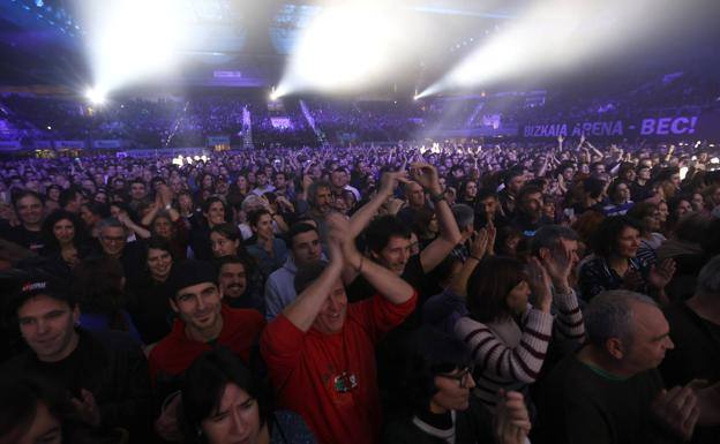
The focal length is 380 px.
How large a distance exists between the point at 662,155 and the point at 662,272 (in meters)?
12.7

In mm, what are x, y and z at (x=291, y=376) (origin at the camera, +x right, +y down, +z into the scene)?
(-335, 754, 1849)

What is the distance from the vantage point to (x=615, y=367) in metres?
1.76

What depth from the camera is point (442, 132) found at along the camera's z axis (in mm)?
38750

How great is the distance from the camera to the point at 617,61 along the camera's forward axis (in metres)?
25.4

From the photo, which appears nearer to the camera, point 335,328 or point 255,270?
point 335,328

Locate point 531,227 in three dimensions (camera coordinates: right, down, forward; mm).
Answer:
(2155, 73, 4770)

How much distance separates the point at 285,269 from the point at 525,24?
32888mm

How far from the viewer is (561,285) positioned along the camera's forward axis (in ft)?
7.48

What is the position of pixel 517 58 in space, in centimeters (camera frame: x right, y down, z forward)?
(1296, -1348, 3120)

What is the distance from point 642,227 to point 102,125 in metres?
35.3

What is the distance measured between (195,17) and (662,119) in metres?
30.0

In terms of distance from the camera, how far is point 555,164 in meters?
11.4

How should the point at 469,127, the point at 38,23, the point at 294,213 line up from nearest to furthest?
1. the point at 294,213
2. the point at 38,23
3. the point at 469,127

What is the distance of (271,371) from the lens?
184 centimetres

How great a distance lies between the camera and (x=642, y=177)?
293 inches

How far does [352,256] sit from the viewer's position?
1976 millimetres

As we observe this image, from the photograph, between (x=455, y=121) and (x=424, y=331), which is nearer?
(x=424, y=331)

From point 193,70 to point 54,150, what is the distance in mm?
17820

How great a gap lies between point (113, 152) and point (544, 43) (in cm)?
3159

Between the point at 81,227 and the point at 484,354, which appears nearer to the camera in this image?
the point at 484,354

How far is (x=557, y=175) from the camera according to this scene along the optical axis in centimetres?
863

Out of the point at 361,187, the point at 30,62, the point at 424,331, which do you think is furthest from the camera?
the point at 30,62
